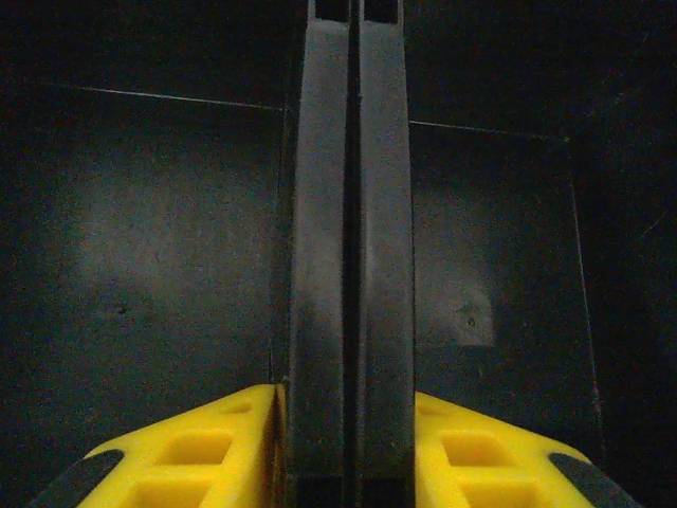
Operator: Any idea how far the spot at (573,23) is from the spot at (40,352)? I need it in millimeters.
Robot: 185 mm
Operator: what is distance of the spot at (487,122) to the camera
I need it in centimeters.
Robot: 16.5 cm
